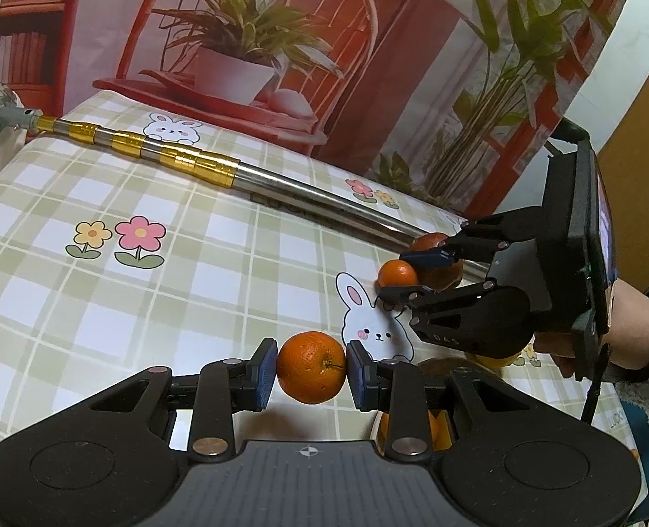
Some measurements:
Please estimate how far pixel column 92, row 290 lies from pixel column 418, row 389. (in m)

0.202 m.

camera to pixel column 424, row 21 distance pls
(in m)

0.463 m.

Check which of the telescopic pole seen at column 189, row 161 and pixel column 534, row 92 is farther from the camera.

Pixel column 534, row 92.

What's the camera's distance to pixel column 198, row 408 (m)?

0.071 m.

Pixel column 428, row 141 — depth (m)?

0.655 m.

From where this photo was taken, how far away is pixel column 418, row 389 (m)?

0.089 m.

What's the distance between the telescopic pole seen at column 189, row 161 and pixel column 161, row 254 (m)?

0.113 m.

